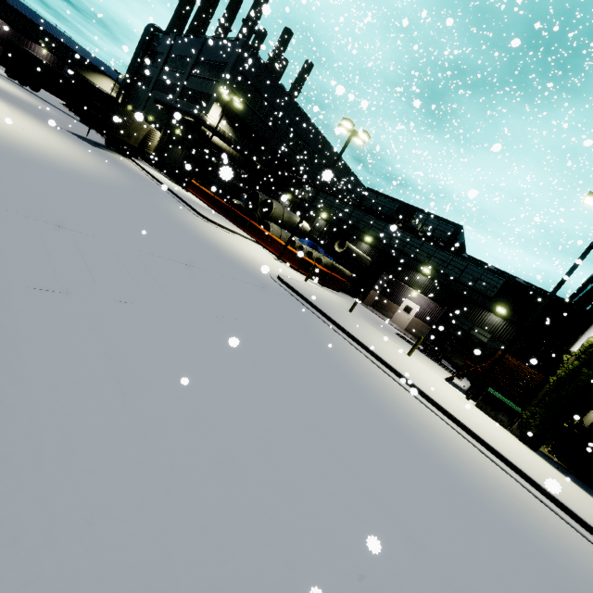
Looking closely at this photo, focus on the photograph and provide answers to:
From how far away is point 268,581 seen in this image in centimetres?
255

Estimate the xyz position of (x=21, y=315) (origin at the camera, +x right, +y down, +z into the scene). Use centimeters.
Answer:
(-340, 24, 367)

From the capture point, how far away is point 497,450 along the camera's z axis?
892cm

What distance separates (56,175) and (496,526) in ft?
49.7

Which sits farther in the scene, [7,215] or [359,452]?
[7,215]

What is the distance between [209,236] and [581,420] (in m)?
17.7

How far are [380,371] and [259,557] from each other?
28.3 feet

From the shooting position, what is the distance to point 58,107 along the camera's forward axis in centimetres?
3666

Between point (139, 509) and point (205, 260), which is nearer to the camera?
point (139, 509)

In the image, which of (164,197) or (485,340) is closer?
(164,197)

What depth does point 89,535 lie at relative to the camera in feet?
7.14

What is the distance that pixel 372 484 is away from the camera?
179 inches

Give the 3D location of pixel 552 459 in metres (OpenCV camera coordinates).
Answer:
(10.81, 6.86, 12.52)

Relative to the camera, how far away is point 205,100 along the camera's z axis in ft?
101

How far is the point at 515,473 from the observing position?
28.2 ft

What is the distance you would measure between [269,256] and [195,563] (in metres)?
19.3

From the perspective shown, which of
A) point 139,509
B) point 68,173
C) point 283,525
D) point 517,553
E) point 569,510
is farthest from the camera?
point 68,173

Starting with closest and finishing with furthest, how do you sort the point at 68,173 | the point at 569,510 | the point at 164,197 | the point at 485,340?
the point at 569,510 < the point at 68,173 < the point at 164,197 < the point at 485,340

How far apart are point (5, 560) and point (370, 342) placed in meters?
12.1

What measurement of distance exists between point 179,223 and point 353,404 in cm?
1176

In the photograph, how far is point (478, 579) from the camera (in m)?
3.98

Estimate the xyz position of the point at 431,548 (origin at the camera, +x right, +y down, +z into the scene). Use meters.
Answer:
(1.83, 3.41, 4.02)

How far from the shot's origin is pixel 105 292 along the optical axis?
521cm
